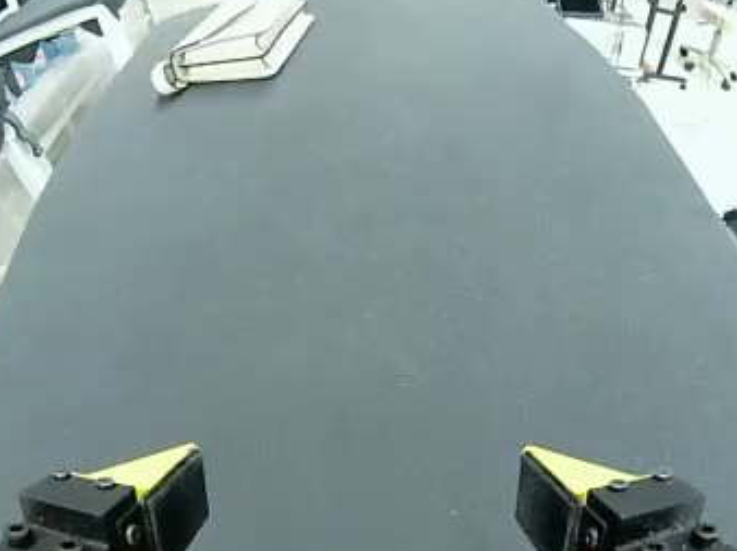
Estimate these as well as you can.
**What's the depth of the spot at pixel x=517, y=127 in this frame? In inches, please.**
16.9 inches

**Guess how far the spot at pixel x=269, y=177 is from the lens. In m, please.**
0.399 metres

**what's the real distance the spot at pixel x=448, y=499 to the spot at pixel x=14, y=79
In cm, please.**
195.5 centimetres

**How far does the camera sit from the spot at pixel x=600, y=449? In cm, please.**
24.0 centimetres

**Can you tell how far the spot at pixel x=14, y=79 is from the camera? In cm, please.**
126.5 centimetres

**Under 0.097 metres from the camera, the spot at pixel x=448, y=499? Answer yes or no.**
no

